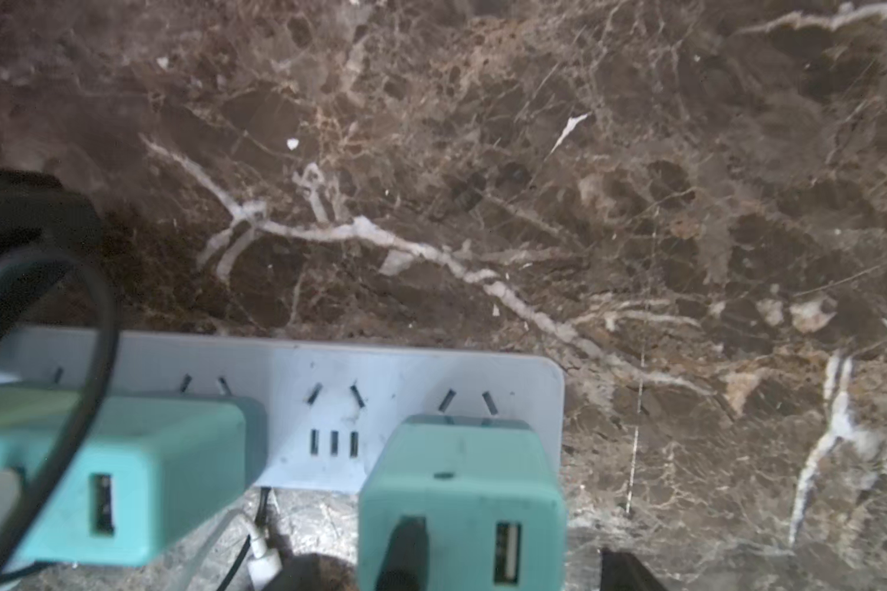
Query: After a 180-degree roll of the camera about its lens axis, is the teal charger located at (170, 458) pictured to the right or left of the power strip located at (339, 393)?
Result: Right
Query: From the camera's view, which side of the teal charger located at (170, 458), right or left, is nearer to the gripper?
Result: Right
